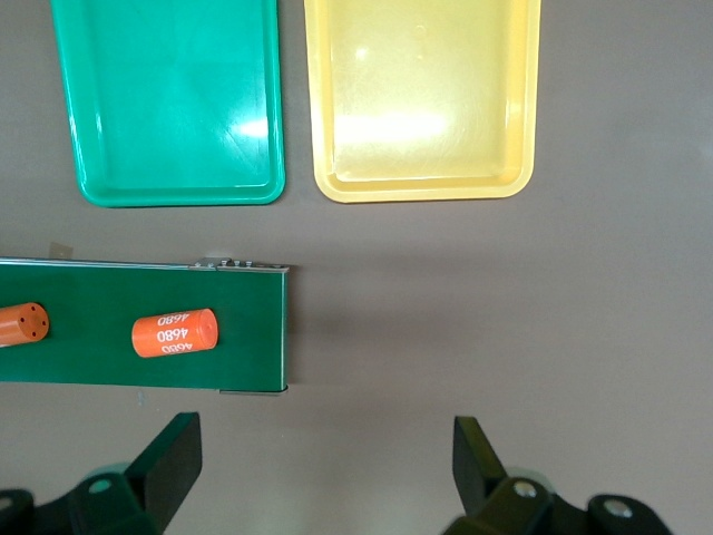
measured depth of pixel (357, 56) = 51.5 centimeters.
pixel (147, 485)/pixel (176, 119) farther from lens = Pixel (176, 119).
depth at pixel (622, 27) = 51.0 centimeters.
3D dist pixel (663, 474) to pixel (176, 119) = 83.8 centimeters.
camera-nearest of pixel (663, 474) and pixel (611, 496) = Pixel (611, 496).
